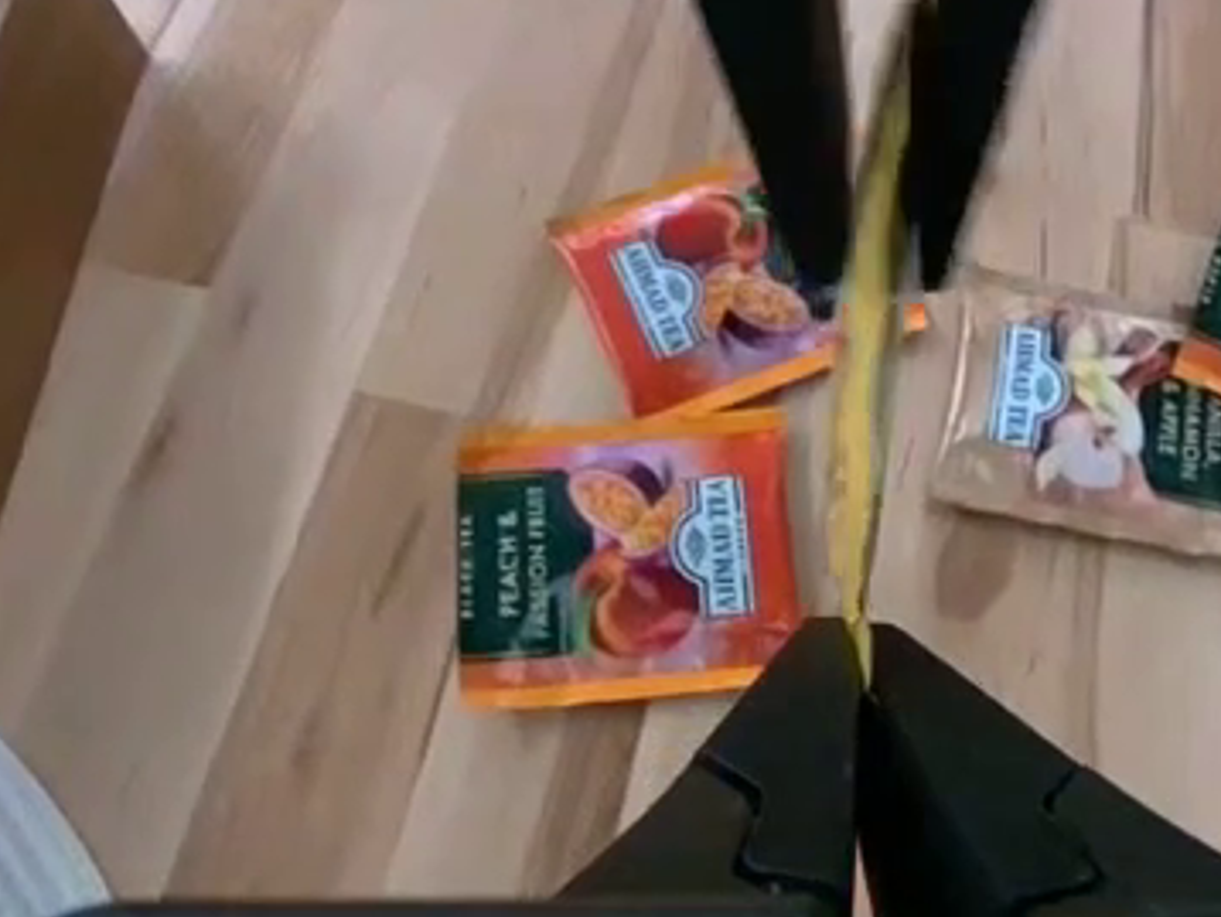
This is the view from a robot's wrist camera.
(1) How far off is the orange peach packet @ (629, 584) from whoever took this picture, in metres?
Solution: 0.246 m or so.
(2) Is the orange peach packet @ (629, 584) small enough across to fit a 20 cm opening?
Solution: yes
